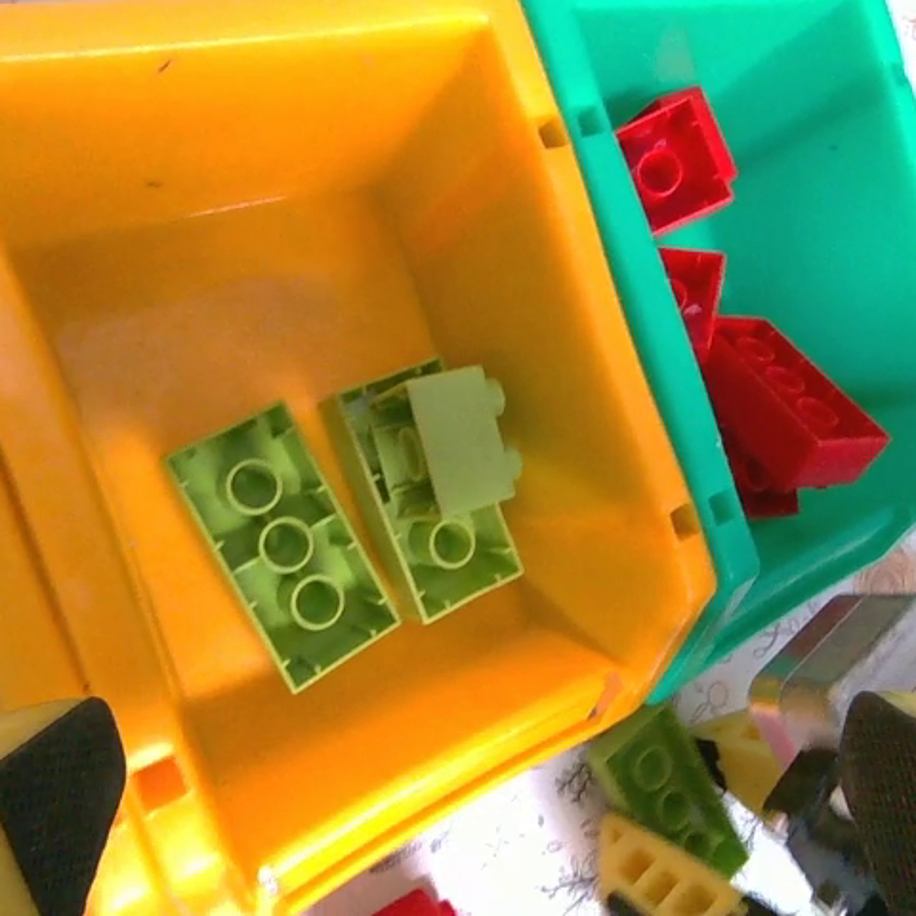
**If the gripper's shell got scuffed by the lime green lego at (260, 500), which side, right or left in the camera's view, would the scuff least likely be on? Return JSON.**
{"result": "right"}

**Viewed upside down, would the lime green lego at (260, 500) look lower in the photo than the red lego at (676, 151)? Return JSON.**
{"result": "no"}

**Suppose the lime green lego at (260, 500) slid a tiny bit right within the picture. Would its on-screen distance from the red lego at (676, 151) grow? Return JSON.**
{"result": "no"}

**Is a rightward sweep from the image centre the one that risks meeting the orange container at (184, 218)? Return JSON.**
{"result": "no"}

**Which sideways error, right or left from the camera's view, does the red lego at (676, 151) have when the gripper is the reference? Return JSON.**
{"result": "right"}

